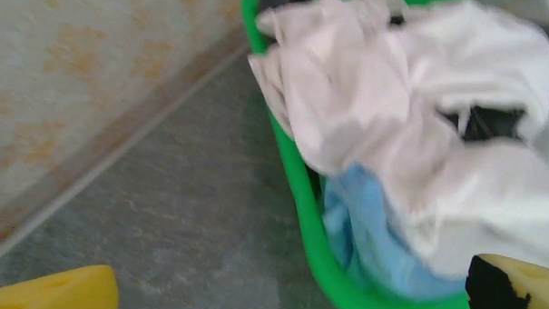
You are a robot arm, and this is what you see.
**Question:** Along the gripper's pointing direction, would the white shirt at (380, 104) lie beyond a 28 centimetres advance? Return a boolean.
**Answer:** false

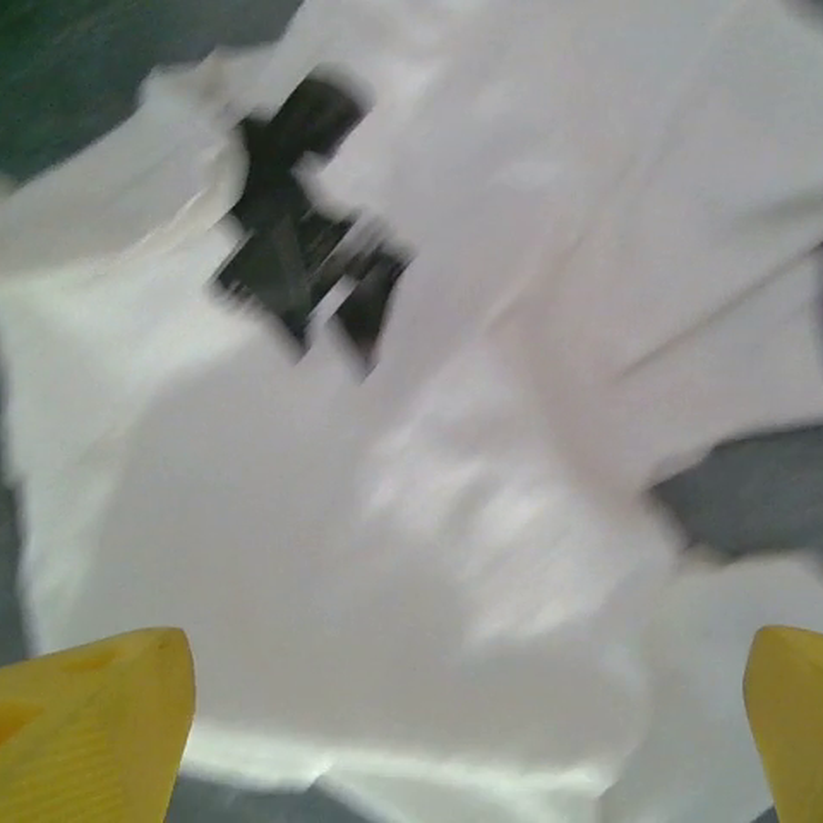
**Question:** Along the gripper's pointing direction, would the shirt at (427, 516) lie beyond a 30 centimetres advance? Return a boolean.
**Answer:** false

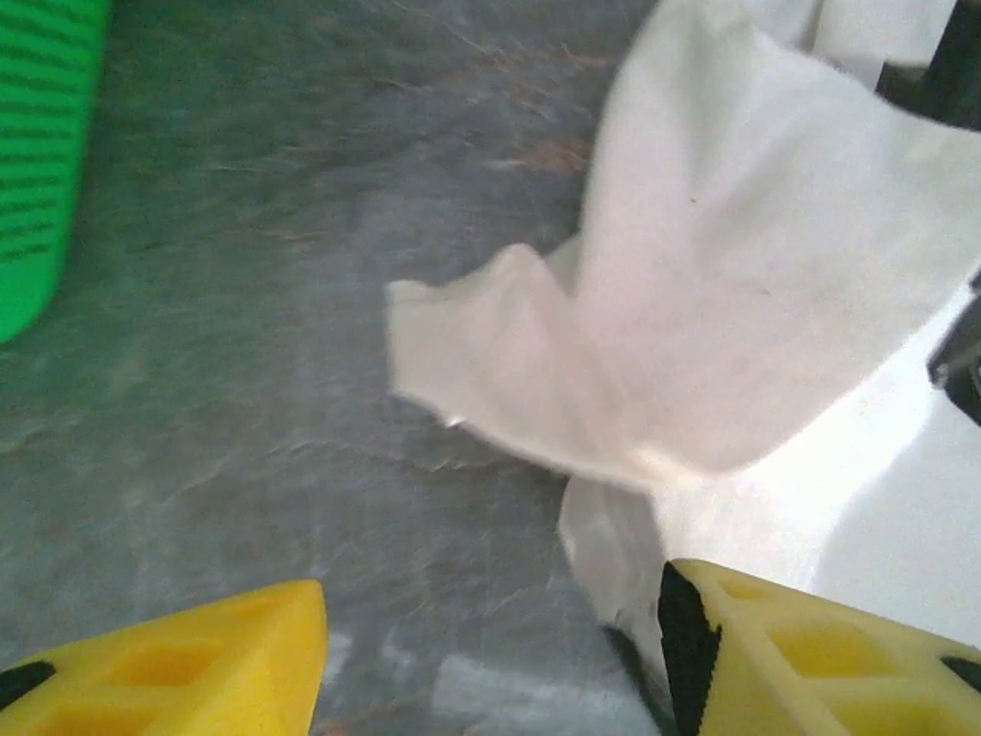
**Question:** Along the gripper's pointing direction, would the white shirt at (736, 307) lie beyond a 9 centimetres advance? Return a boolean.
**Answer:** false

